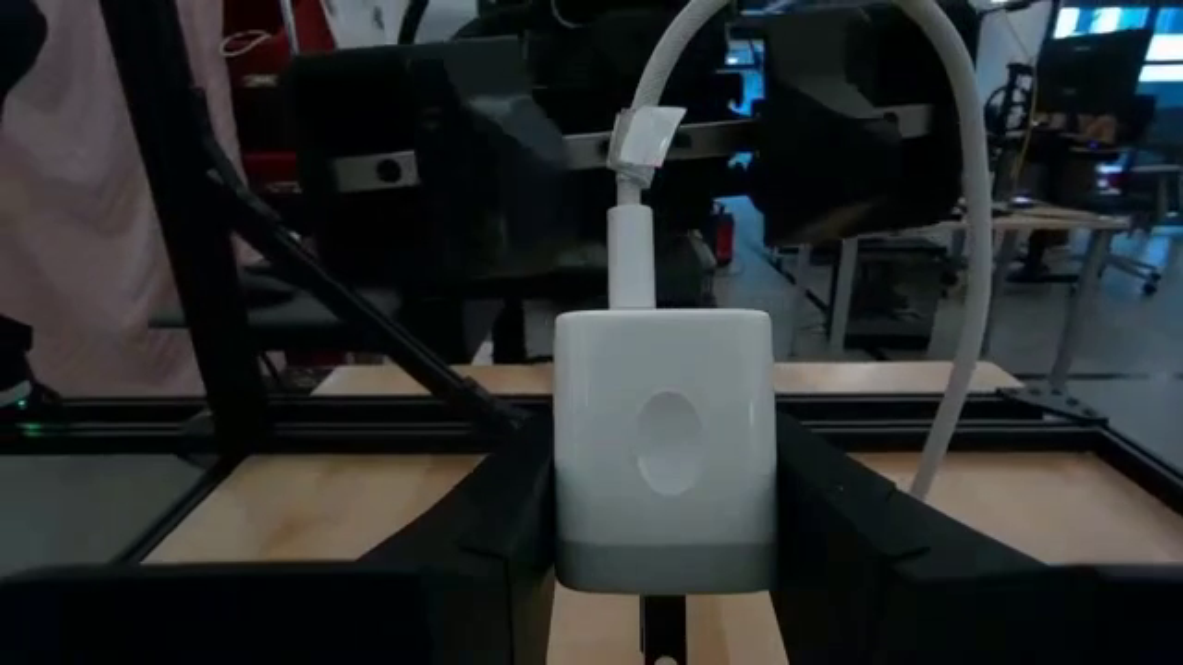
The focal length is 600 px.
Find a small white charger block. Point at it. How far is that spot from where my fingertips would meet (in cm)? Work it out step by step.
Where the fingertips would meet: pixel (654, 437), depth ≈ 10.9 cm
Small white charger block: pixel (662, 370), depth ≈ 8.6 cm
Ahead = object depth − fingertip depth = 8.6 − 10.9 = -2.3 cm
Right of the fingertips ≈ -0.1 cm
Down from the fingertips ≈ -1.3 cm
Total distance = √(ahead² + right² + down²) = √((-2.3)² + (-0.1)² + (-1.3)²) = 2.6 cm
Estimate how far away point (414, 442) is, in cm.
51.1
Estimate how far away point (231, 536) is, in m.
0.41
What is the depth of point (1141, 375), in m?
2.61
